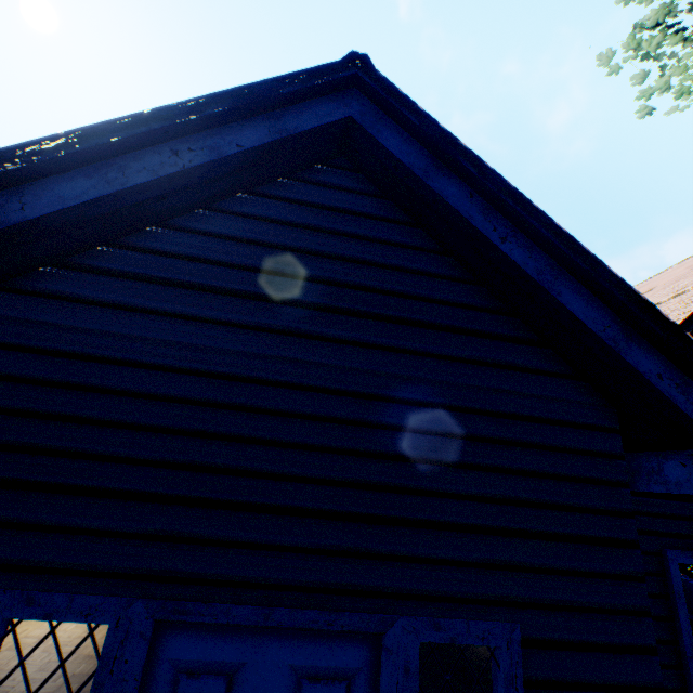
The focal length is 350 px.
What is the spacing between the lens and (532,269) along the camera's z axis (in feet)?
6.39

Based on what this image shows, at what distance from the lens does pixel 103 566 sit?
1.62 m

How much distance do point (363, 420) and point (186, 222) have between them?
5.64 feet

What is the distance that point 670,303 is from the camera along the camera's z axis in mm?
4551

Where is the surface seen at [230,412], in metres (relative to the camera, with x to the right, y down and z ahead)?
(-0.65, 0.37, 1.93)

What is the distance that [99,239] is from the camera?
2094 millimetres

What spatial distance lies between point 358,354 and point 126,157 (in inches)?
63.9

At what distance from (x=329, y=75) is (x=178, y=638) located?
10.1ft

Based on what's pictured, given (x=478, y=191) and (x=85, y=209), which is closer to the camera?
(x=85, y=209)

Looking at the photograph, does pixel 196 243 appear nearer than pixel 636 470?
Yes

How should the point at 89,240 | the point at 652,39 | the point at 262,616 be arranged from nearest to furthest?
1. the point at 262,616
2. the point at 89,240
3. the point at 652,39

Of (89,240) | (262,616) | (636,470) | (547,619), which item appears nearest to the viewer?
(262,616)

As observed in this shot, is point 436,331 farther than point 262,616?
Yes

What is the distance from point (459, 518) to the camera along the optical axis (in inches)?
76.4

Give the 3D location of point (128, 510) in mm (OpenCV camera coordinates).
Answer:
(-1074, 807, 1705)

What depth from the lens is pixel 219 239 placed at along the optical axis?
2.28 meters

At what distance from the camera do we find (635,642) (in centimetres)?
187

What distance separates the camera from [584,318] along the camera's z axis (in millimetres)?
1888

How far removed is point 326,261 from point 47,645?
24.4ft

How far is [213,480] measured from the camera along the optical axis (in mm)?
1809

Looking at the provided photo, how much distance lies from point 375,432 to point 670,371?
1625mm

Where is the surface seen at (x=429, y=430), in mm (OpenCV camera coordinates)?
(497, 504, 2080)

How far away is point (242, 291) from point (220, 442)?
0.92m
